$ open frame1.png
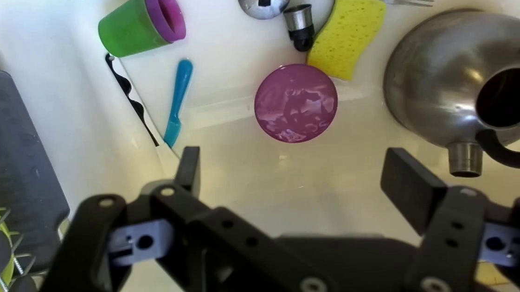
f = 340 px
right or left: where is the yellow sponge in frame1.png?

right

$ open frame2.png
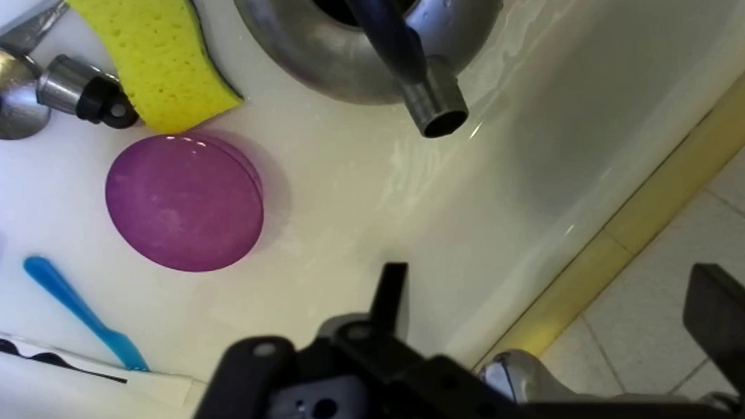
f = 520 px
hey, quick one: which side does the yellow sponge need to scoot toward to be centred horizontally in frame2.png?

right

